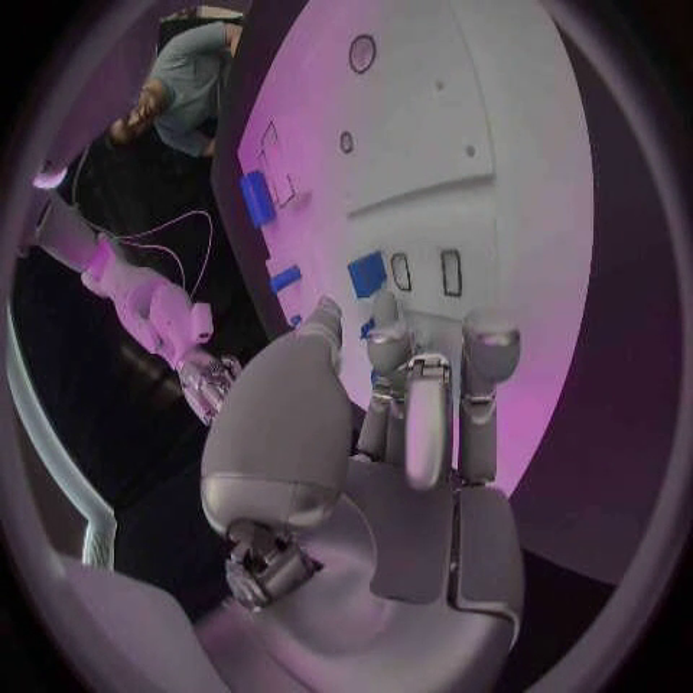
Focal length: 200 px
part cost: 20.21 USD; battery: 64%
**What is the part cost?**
The part cost is 20.21 USD.

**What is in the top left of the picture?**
A person in a grey-blue shirt

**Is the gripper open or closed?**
The robot hand looks open, with its fingers extended and slightly curled.

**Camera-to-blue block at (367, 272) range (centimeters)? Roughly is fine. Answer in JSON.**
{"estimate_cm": 13}

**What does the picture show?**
A wrist camera view of a robot hand reaching over a white table with blue objects on it, with another robot arm and a person in the background.

